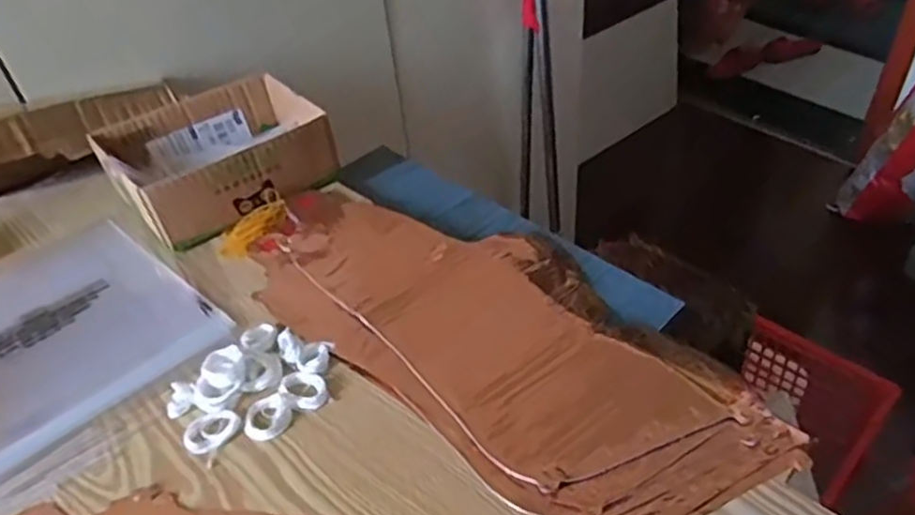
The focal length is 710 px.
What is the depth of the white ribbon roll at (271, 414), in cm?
51.1
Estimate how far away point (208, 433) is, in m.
0.499
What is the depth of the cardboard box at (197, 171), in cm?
68.6
